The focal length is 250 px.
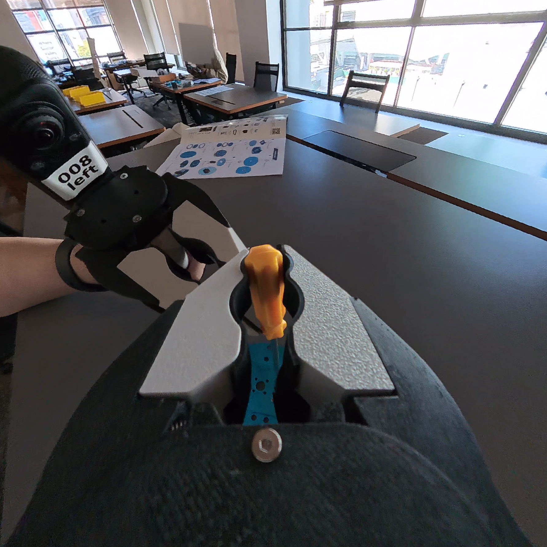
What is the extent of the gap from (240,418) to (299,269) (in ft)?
0.503

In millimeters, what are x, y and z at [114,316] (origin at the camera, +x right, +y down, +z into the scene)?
(-183, 50, 284)

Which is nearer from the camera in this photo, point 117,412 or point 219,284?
point 117,412

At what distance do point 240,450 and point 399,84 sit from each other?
433.2cm

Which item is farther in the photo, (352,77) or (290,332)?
(352,77)

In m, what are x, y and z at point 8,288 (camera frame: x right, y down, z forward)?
(-0.301, 0.017, 0.280)

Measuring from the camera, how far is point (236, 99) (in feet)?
9.091

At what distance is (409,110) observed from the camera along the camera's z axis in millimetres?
3247

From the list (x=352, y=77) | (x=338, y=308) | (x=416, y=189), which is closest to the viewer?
(x=338, y=308)

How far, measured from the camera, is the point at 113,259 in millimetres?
163

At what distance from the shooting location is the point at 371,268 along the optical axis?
30.8cm

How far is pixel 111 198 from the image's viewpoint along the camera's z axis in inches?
6.97

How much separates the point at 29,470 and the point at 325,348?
26.0 cm

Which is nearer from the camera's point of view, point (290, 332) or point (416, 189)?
point (290, 332)

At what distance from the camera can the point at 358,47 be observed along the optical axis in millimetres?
3433

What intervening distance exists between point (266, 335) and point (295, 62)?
5.692 meters

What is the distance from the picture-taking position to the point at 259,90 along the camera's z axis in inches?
119.72

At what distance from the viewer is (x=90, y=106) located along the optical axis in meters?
2.986

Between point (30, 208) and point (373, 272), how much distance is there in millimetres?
630

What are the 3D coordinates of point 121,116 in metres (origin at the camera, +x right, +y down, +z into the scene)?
(-1.612, -1.659, 2.620)

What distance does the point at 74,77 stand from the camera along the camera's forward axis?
3989 mm

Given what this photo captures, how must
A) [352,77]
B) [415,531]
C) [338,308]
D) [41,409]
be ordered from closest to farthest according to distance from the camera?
1. [415,531]
2. [338,308]
3. [41,409]
4. [352,77]

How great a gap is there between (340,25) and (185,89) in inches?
91.98
